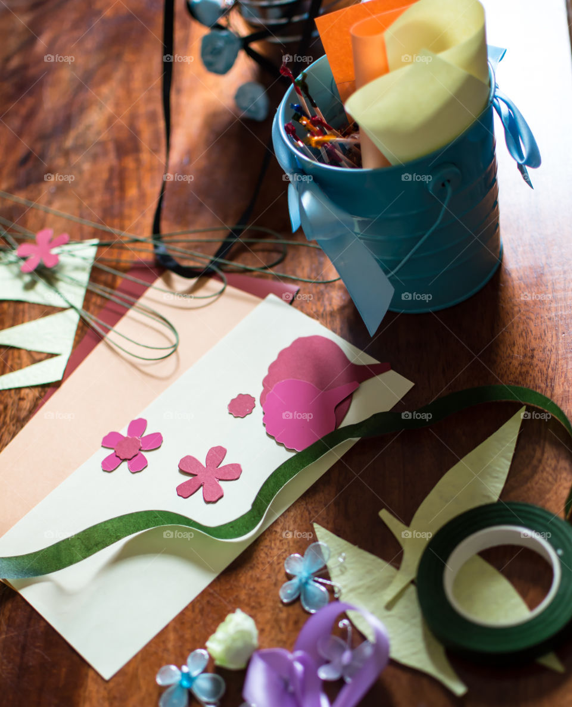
Prompt: how far behind the tape roll core near (x=497, y=541), depth-wise, is the spot at pixel (x=515, y=323)?
(A) 3.3 inches (B) 6.0 inches
Response: (A) 3.3 inches

Prompt: In this picture, how far from the camera is the blue metal bucket near (x=413, y=205)?
(A) 13.6 inches (B) 20.6 inches
Response: (B) 20.6 inches

Prompt: Distance of the small pink flower cutout near (x=207, y=475) from the lens?
(A) 36.0 inches (B) 22.1 inches
Response: (B) 22.1 inches

Prompt: Tell me the distance from the camera to the spot at pixel (x=340, y=191).
(A) 20.7 inches (B) 13.2 inches (C) 32.6 inches
Response: (A) 20.7 inches

Prompt: Between the rolled orange paper near (x=371, y=68) and the spot at pixel (x=333, y=380), which is nearer the lens?
(A) the spot at pixel (x=333, y=380) (B) the rolled orange paper near (x=371, y=68)
Response: (B) the rolled orange paper near (x=371, y=68)

Prompt: Depth estimate for the spot at pixel (x=510, y=244), please.
(A) 101.9 inches (B) 11.7 inches (C) 24.1 inches (D) 49.5 inches
Response: (C) 24.1 inches

